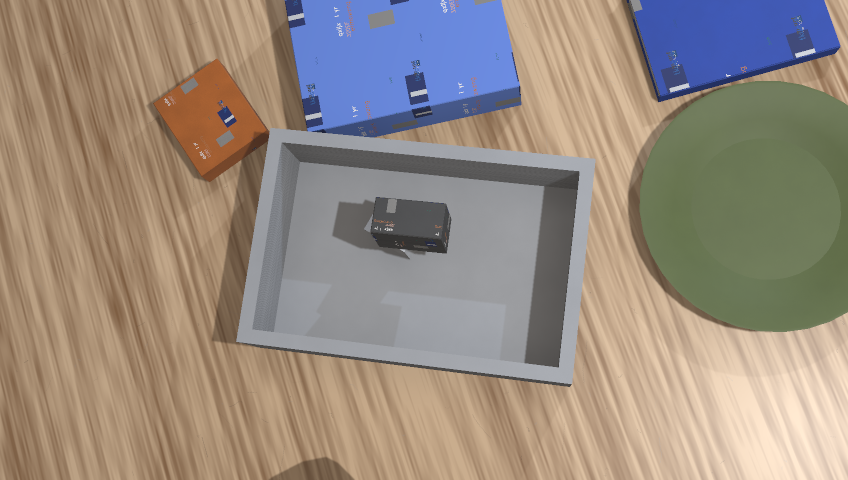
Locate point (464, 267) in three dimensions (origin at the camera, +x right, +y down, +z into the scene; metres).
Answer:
(0.039, 0.026, 0.956)

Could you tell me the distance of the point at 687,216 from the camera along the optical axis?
0.938 m

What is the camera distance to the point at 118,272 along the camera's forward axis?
3.279 ft

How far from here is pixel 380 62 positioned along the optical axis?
945 millimetres

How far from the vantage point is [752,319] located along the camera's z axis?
0.899 metres

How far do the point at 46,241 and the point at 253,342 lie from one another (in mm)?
276

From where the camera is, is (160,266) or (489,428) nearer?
(489,428)

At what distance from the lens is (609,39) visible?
0.983 meters

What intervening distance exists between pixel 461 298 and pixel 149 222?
12.80 inches

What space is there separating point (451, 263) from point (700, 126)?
26.8 cm

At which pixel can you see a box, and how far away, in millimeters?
(212,120), 988 millimeters

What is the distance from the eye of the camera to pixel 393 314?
0.956m

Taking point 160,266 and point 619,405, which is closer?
point 619,405

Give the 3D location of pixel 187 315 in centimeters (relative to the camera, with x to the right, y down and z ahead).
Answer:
(-23.3, 7.4, 98.3)

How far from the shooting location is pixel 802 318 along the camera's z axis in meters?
0.895

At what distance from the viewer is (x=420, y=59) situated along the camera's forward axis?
3.087ft

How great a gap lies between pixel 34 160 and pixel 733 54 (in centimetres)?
70.8
